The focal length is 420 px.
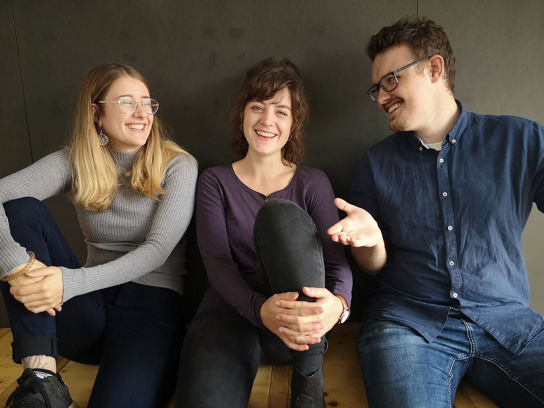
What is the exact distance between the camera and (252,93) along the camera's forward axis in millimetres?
1651

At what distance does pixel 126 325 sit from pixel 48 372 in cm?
30

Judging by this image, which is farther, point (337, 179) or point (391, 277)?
point (337, 179)

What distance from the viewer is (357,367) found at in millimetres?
1715

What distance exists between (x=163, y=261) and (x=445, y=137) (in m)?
1.15

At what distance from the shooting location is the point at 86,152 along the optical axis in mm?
1654

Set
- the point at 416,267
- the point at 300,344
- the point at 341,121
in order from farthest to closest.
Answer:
the point at 341,121, the point at 416,267, the point at 300,344

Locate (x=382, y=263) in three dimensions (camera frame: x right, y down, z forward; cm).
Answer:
(43, 23, 160)

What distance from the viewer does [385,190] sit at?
5.22 ft

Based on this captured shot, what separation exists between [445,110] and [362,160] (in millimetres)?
363

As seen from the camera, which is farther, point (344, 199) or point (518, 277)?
point (344, 199)

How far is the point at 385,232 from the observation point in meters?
1.65

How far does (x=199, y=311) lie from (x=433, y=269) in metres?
0.90

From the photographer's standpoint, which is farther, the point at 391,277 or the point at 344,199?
the point at 344,199

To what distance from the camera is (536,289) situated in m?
1.98

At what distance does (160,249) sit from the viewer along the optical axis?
1577 mm

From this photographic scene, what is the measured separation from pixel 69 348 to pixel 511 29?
2206 millimetres

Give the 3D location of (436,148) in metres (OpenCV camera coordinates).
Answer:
(0.62, -0.21, 1.56)

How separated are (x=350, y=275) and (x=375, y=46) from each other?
89 centimetres

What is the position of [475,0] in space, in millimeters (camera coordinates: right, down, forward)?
(874, -874, 1775)

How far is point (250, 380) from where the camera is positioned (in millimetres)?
1373

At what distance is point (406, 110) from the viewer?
154 centimetres

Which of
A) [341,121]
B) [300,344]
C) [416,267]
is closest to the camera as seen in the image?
[300,344]
